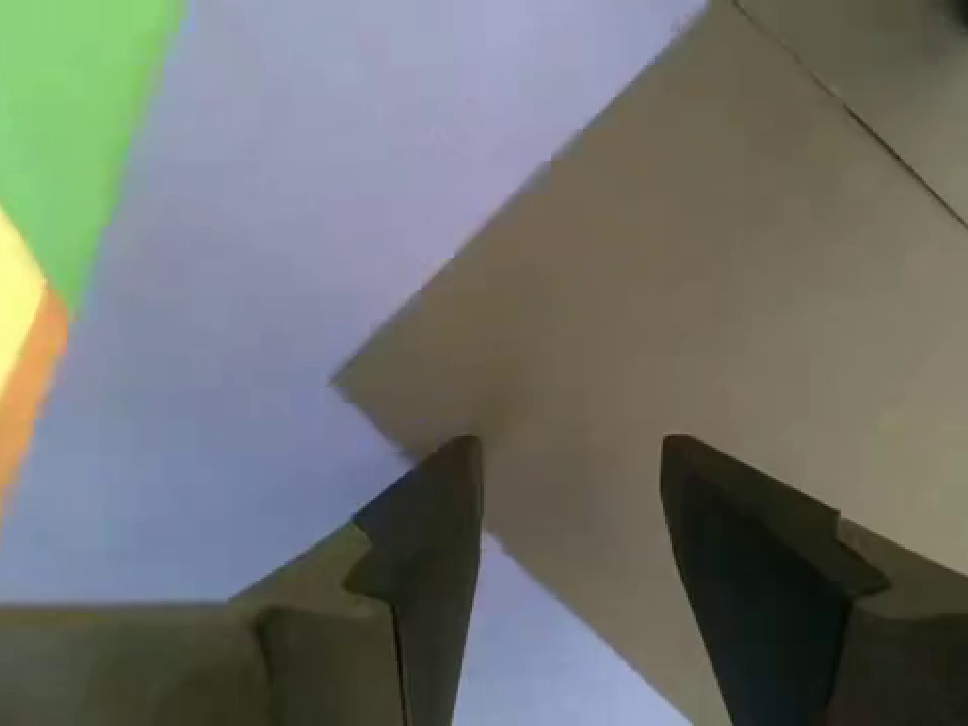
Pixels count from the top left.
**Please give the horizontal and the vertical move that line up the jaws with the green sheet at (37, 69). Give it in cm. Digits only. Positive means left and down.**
(7.7, -6.3)

